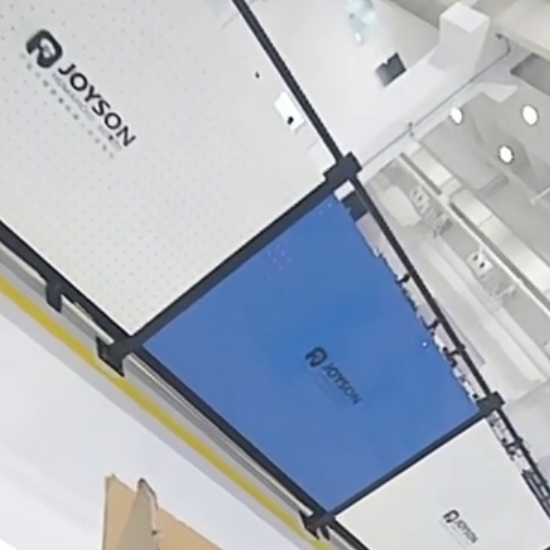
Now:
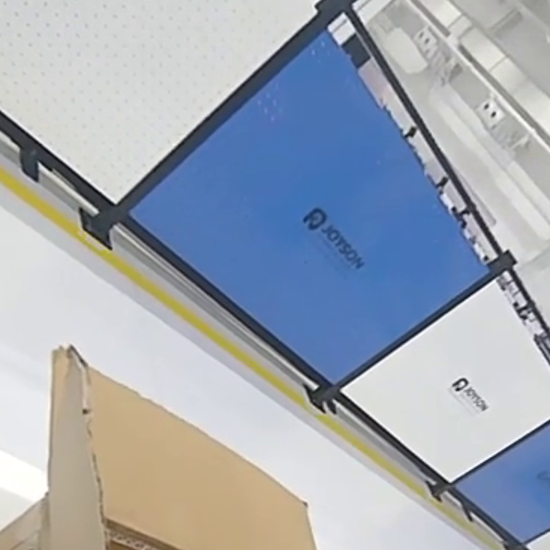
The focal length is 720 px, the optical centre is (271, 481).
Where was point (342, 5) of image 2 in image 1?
[347, 173]
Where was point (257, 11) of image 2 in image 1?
[270, 174]
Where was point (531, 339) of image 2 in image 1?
[519, 474]
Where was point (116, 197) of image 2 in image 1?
[131, 329]
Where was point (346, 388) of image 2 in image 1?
[340, 516]
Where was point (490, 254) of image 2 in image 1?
[479, 392]
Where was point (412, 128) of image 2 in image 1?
[406, 274]
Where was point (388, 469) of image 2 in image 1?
out of view
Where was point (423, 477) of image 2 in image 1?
out of view
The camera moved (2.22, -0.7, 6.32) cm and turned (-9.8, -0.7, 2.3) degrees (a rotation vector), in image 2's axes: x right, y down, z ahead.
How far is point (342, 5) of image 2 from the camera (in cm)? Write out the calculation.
In image 1: (347, 173)
Lens distortion: too large to triangulate
Depth ≈ 216.0 cm
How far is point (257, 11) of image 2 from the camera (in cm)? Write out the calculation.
In image 1: (270, 174)
Lens distortion: too large to triangulate
Depth ≈ 211.9 cm
